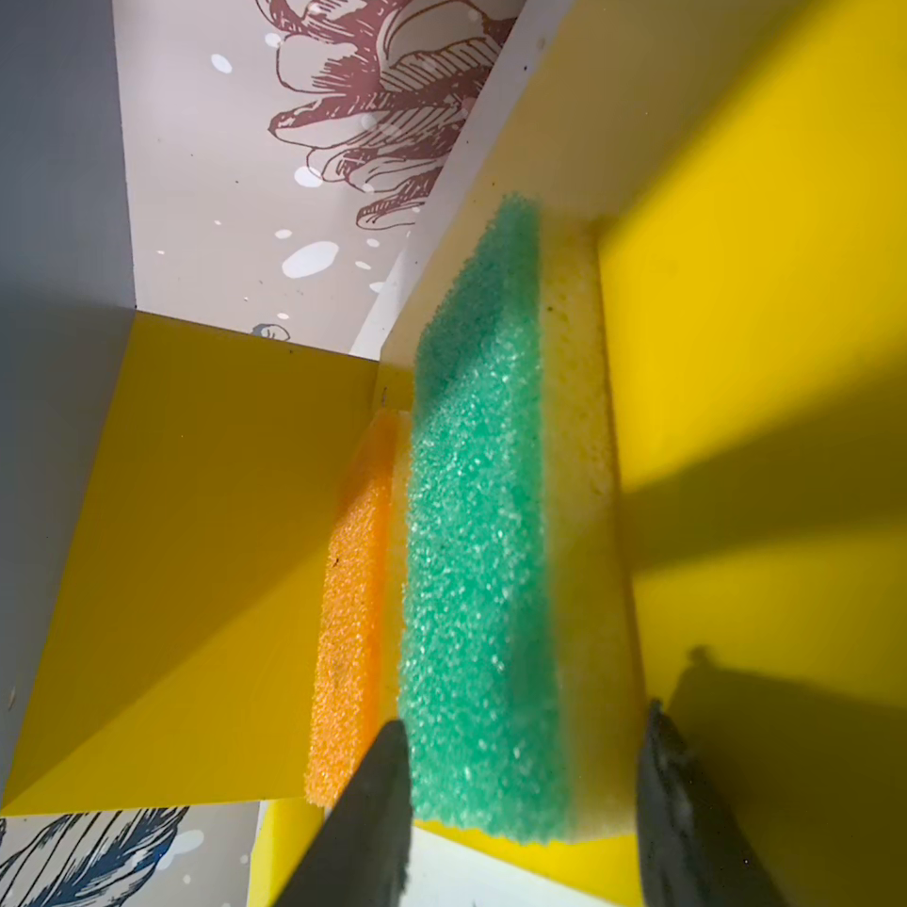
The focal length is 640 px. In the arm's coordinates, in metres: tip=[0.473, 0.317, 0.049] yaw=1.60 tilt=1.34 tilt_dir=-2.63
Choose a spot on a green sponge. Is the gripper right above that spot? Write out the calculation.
Green sponge: at (482, 534)
Spot straight below the gripper: (552, 750)
Error right in the image ≈ -0.015 m
Error up in the image ≈ 0.035 m
Image right, in the arm's axes = (cos(yaw), sin(yaw)) = (cos(1.60), sin(1.60)) = (-0.029, 1.000)
Image up, in the arm's axes = (-sin(yaw), cos(yaw)) = (-1.000, -0.029)
Move = error right * image right + error up * image up = -0.015 * (-0.029, 1.000) + 0.035 * (-1.000, -0.029) = (-0.035, -0.016) m
Goal = tip + move = (0.473, 0.317) + (-0.035, -0.016) = (0.438, 0.301) m
Length of the move = sqrt((-0.035)^2 + (-0.016)^2) = 0.038 m
Lined up (within 0.02 m)? 0.038 >= 0.02, so no
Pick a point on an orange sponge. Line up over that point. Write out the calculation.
Orange sponge: at (352, 613)
Spot straight below the gripper: (552, 750)
Error right in the image ≈ -0.124 m
Error up in the image ≈ 0.047 m
Image right, in the arm's axes = (cos(yaw), sin(yaw)) = (cos(1.60), sin(1.60)) = (-0.029, 1.000)
Image up, in the arm's axes = (-sin(yaw), cos(yaw)) = (-1.000, -0.029)
Move = error right * image right + error up * image up = -0.124 * (-0.029, 1.000) + 0.047 * (-1.000, -0.029) = (-0.043, -0.125) m
Goal = tip + move = (0.473, 0.317) + (-0.043, -0.125) = (0.430, 0.192) m
Length of the move = sqrt((-0.043)^2 + (-0.125)^2) = 0.132 m
Lined up to begin with (within 0.02 m)? 0.132 >= 0.02, so no
